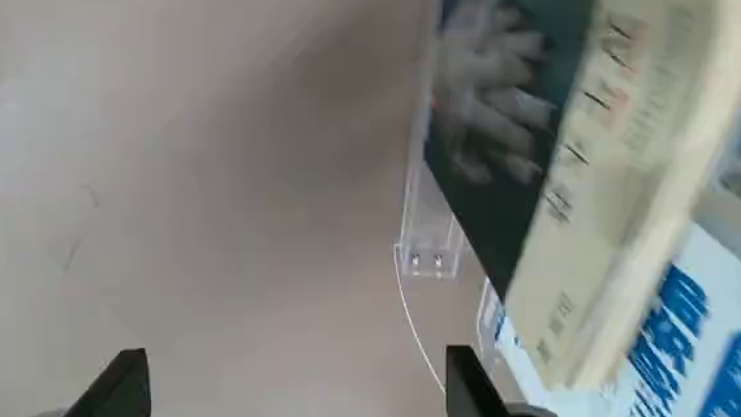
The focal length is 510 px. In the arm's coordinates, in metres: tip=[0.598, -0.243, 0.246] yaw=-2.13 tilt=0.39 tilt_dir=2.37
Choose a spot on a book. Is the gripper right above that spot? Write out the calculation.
Book: at (504, 93)
Going straight down, the gripper lands at: (346, 89)
Offset right in the image ≈ 0.084 m
Offset up in the image ≈ 0.037 m
Image right, in the arm's axes = (cos(yaw), sin(yaw)) = (cos(-2.13), sin(-2.13)) = (-0.531, -0.848)
Image up, in the arm's axes = (-sin(yaw), cos(yaw)) = (0.848, -0.531)
Move = offset right * image right + offset up * image up = 0.084 * (-0.531, -0.848) + 0.037 * (0.848, -0.531) = (-0.013, -0.091) m
New position = tip + move = (0.598, -0.243) + (-0.013, -0.091) = (0.585, -0.334) m
Length of the move = sqrt((-0.013)^2 + (-0.091)^2) = 0.092 m
Lined up (within 0.02 m)? 0.092 >= 0.02, so no
